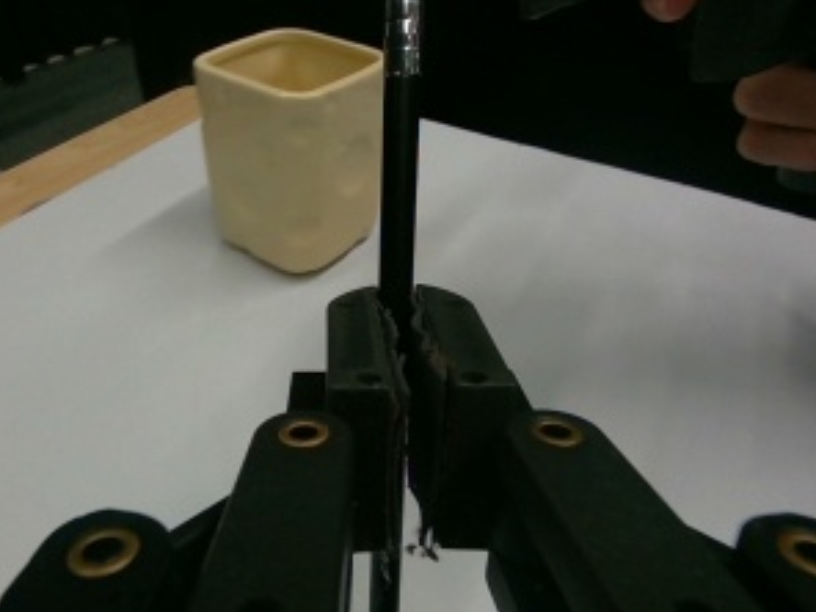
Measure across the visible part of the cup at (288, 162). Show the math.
Physical size ~ 14.1 cm
Opposite edges: (288, 31), (288, 271)
Size in the image = 271 - 31 = 240 px
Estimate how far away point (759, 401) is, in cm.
29.4
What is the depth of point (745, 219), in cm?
41.9
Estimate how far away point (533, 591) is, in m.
0.069
